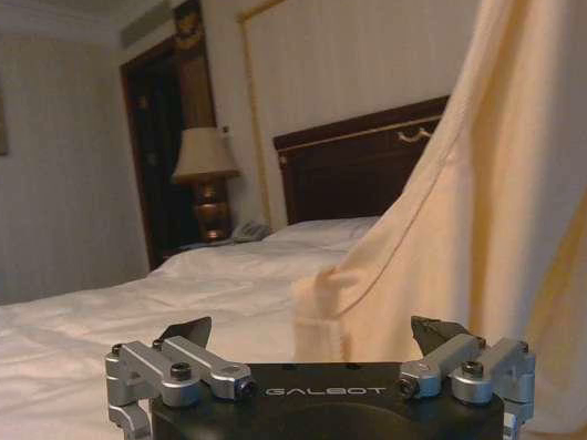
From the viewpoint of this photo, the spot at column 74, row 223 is 3.5 m away.
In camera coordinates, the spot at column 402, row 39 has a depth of 2.1 m.
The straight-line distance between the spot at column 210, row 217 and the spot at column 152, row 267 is 1.4 m.
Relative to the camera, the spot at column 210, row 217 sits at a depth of 2.8 m.
